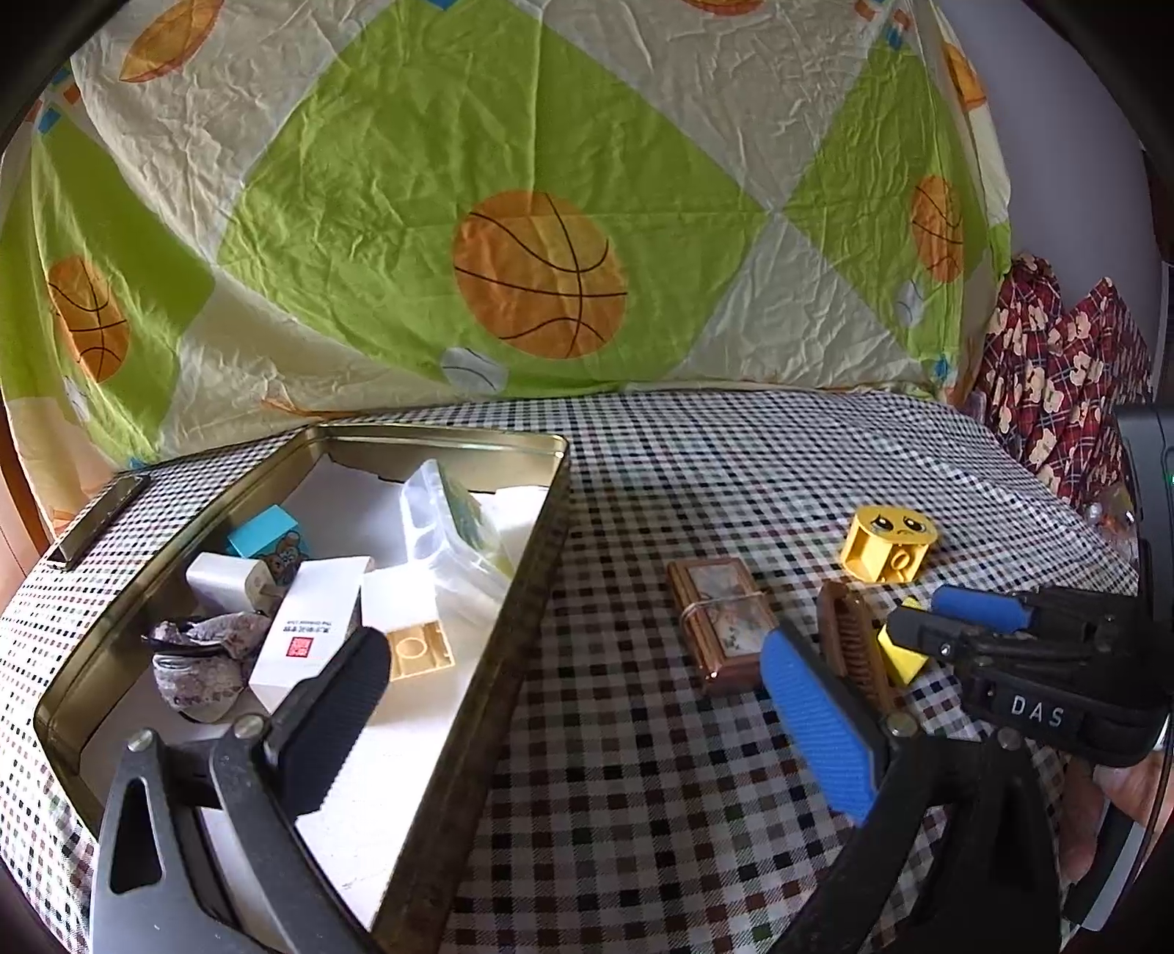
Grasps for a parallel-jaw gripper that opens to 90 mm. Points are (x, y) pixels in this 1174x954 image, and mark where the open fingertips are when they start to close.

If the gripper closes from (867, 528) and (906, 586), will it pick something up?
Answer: Yes

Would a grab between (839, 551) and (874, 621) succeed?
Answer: No

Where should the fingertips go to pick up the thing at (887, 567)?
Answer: [[839, 518], [933, 596]]

